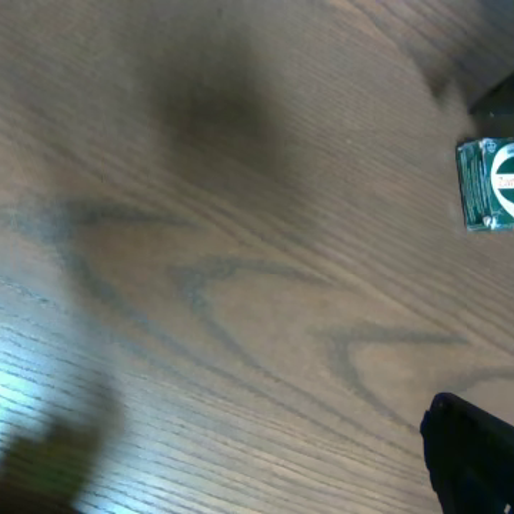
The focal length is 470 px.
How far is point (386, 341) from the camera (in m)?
0.32
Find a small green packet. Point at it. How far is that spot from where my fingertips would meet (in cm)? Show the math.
Where the fingertips would meet: at (190, 421), depth ≈ 9.5 cm
Small green packet: at (509, 187), depth ≈ 32.7 cm
Forward = object depth − fingertip depth = 32.7 − 9.5 = 23.2 cm
Right of the fingertips ≈ 22.4 cm
Down from the fingertips ≈ -8.4 cm
Straight-line distance = √(forward² + right² + down²) = √(23.2² + 22.4² + (-8.4)²) = 33.3 cm
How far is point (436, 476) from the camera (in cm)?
9.0
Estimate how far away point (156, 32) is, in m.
0.29
